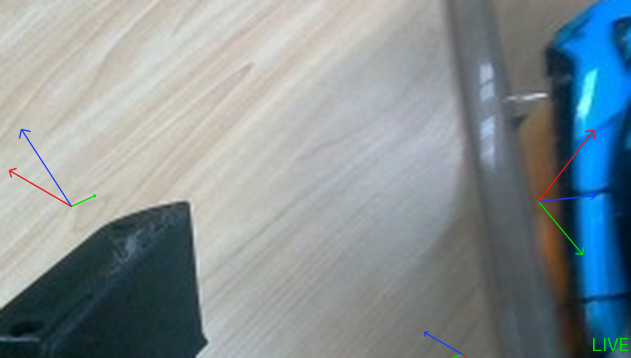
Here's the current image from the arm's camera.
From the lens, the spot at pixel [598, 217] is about 15.4 centimeters away.
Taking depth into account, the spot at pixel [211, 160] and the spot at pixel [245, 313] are 7.7 centimeters apart.
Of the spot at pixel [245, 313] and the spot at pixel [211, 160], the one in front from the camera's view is the spot at pixel [245, 313].
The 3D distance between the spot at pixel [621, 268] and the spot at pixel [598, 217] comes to 1.5 centimeters.
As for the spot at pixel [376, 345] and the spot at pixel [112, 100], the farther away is the spot at pixel [112, 100].
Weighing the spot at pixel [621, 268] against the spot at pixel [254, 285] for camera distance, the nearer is the spot at pixel [621, 268].
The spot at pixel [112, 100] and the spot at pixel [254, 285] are 12.5 centimeters apart.
